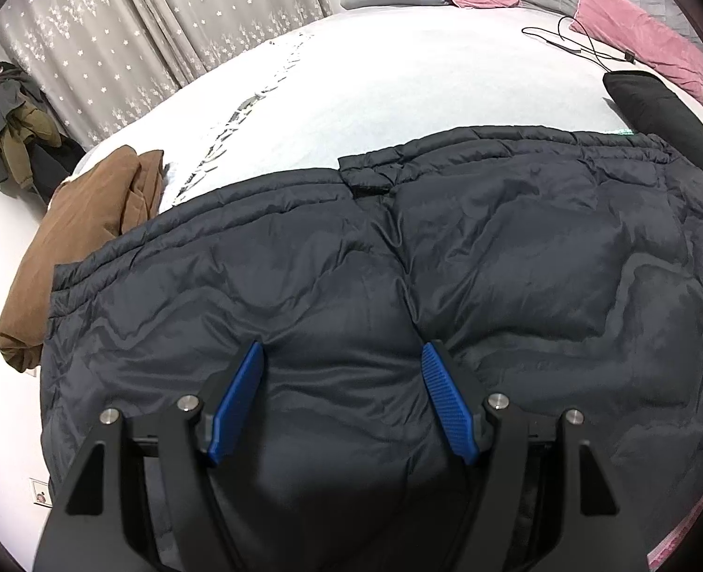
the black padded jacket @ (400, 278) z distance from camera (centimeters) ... 12.4
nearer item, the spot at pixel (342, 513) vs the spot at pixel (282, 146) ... spot at pixel (342, 513)
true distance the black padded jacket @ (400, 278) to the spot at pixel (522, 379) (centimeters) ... 6.8
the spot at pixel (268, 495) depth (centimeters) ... 8.3
